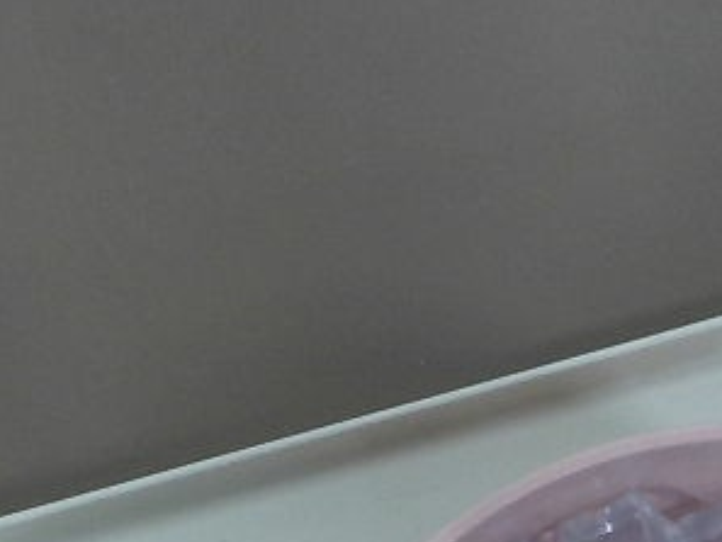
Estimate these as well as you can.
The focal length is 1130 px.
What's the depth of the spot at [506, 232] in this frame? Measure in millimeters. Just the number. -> 329
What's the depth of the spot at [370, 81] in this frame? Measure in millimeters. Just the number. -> 339
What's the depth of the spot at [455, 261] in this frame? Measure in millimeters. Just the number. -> 327
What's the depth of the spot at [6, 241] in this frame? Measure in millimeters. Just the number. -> 331
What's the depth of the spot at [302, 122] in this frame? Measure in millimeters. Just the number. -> 337
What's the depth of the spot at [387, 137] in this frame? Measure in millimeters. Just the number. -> 335
